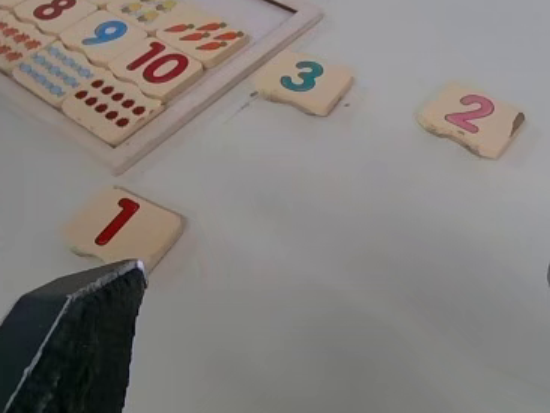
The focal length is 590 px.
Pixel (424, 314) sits 7.0 in from the camera.
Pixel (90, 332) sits 3.0 in from the camera.
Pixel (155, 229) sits 8.2 in from the camera.
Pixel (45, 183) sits 9.0 in from the camera.
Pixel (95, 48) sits 10.8 in from the camera.
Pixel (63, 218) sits 8.5 in from the camera.
